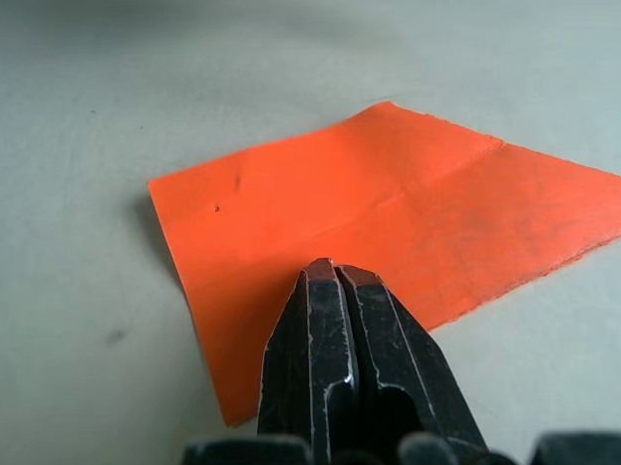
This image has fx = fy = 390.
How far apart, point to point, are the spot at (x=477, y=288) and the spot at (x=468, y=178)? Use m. 0.039 m
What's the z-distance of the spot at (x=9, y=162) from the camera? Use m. 0.128 m
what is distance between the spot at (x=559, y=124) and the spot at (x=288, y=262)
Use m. 0.127 m
